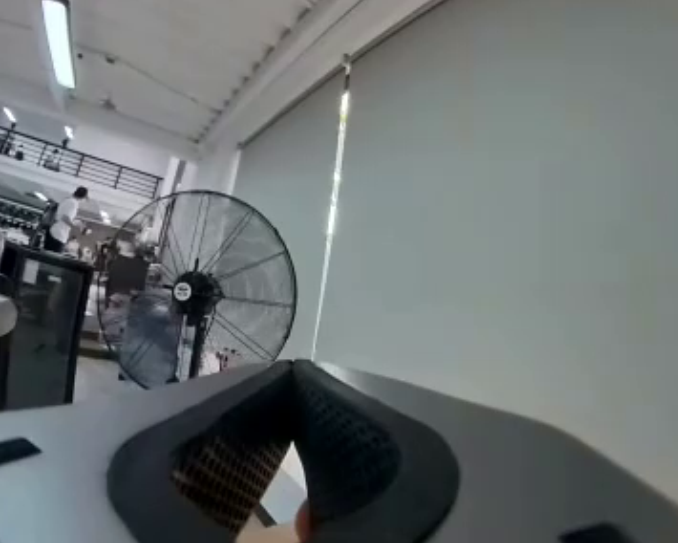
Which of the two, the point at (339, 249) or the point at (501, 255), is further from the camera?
The point at (339, 249)

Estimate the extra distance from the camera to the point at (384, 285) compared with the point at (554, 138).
44.0 cm

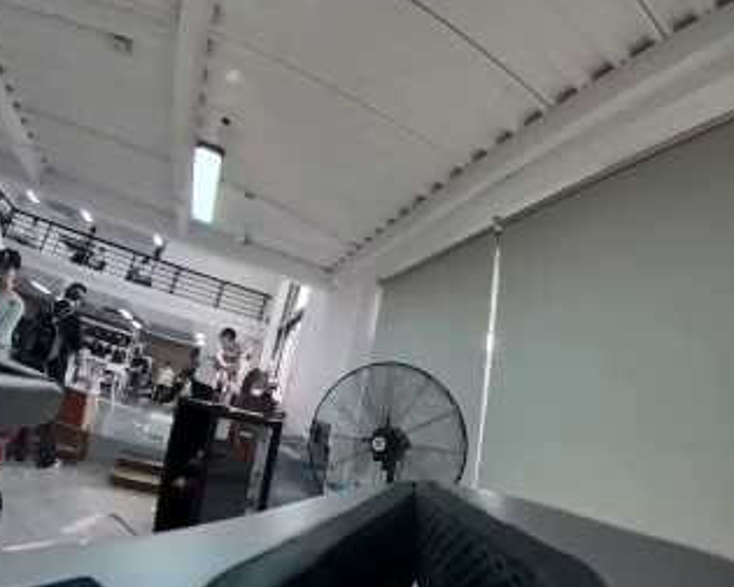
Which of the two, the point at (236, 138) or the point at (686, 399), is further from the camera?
The point at (236, 138)

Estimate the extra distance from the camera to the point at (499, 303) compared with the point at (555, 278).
34.4 cm

